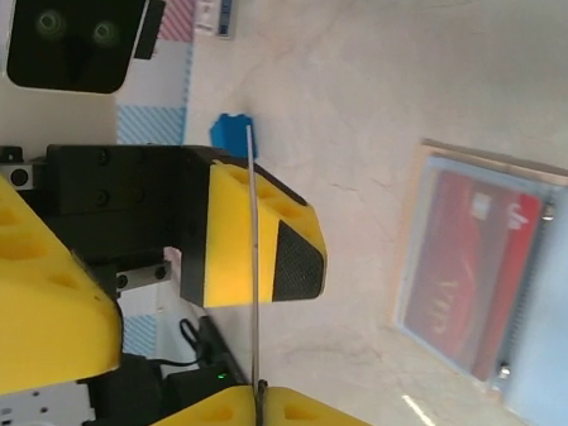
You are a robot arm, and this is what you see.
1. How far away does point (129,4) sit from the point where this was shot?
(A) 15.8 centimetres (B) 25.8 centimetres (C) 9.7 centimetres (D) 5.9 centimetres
(A) 15.8 centimetres
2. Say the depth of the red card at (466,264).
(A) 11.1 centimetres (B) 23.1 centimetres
(B) 23.1 centimetres
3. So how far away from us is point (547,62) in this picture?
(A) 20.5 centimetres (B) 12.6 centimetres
(A) 20.5 centimetres
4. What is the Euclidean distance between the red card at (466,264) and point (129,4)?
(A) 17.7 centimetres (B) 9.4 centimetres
(A) 17.7 centimetres
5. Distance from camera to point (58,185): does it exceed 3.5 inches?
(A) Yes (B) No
(A) Yes
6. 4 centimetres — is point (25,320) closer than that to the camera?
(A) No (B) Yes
(A) No
